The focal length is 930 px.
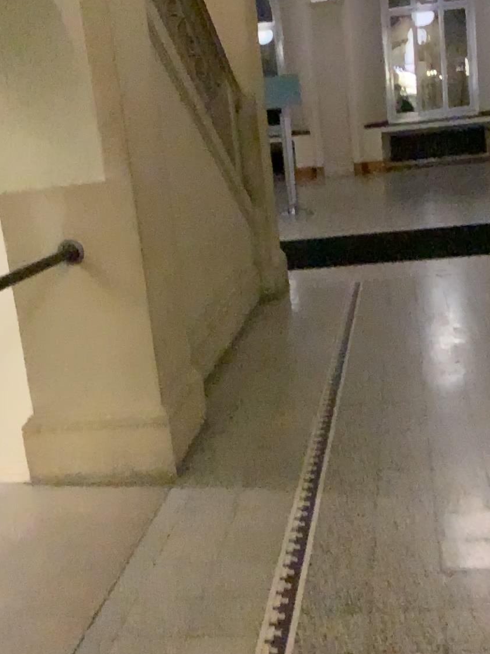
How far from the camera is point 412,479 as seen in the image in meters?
3.38

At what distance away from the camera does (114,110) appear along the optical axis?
3460mm

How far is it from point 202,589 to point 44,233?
1.55 metres

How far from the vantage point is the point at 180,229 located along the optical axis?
4.64 m

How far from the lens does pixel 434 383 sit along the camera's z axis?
4.43 metres

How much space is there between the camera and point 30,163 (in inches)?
140

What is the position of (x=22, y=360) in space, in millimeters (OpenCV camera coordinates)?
(-893, 136, 3806)

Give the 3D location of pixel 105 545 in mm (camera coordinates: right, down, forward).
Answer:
(-462, 724, 3139)

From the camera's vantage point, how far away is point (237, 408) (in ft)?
14.4

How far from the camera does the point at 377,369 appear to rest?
470cm

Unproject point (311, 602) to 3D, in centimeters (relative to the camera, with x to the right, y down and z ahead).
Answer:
(19, 78, 266)

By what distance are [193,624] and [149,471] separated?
1.18 metres

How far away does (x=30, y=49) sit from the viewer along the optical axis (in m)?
3.31

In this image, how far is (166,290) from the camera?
397 cm
